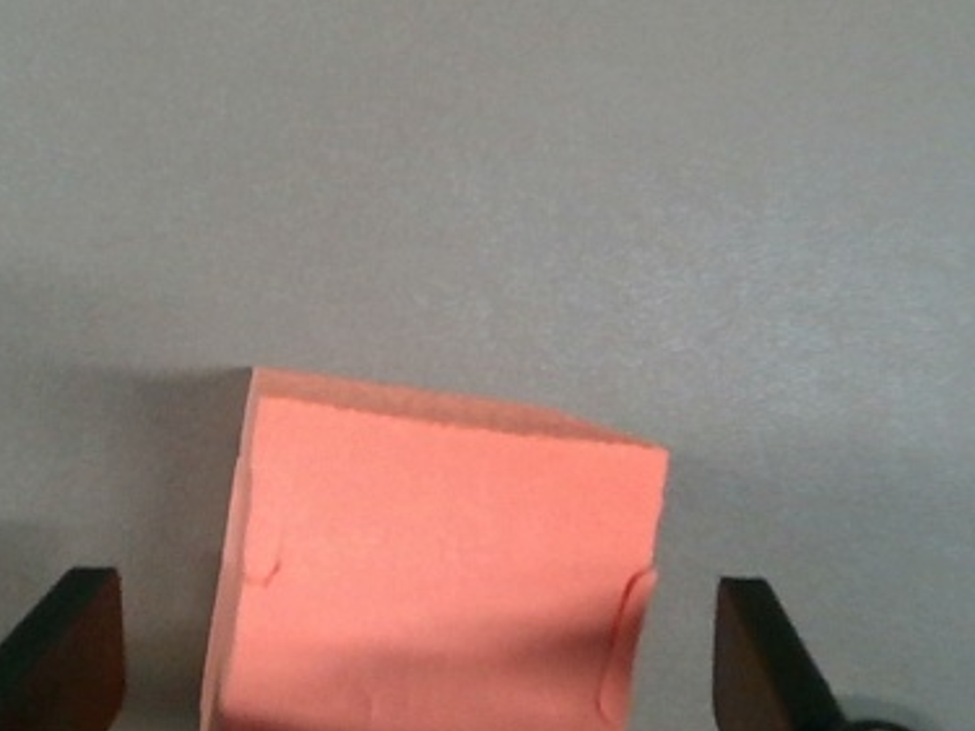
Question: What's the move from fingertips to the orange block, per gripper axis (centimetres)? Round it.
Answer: Right: 0 centimeters, up: 2 centimeters and back: 3 centimeters

